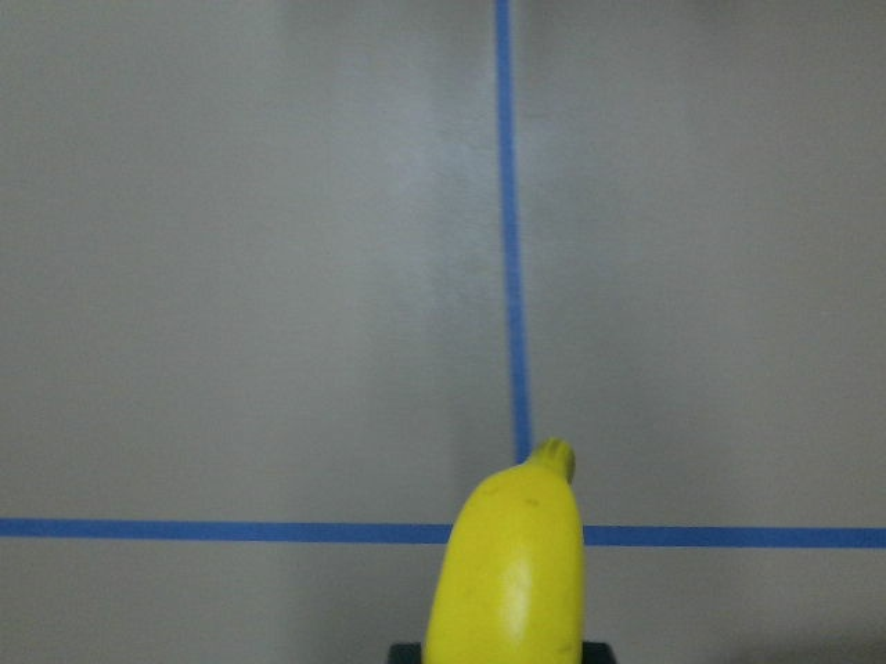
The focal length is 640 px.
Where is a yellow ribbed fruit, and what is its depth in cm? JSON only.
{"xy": [508, 601], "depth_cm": 13.6}
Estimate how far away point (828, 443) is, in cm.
34.4
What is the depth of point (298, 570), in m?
0.354
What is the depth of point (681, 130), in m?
0.408
